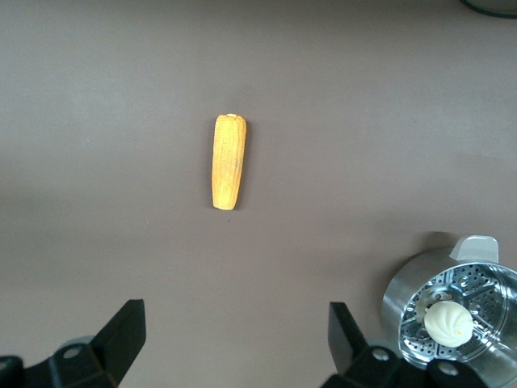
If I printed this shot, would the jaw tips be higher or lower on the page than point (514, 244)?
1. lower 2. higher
1. lower
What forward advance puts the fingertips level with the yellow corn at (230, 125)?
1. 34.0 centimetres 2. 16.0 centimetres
1. 34.0 centimetres
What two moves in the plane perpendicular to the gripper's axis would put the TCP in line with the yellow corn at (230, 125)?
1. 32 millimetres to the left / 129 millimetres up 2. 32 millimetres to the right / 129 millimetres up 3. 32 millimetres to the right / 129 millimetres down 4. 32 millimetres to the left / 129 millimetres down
1. 32 millimetres to the left / 129 millimetres up
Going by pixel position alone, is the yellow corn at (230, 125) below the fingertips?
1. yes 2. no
2. no
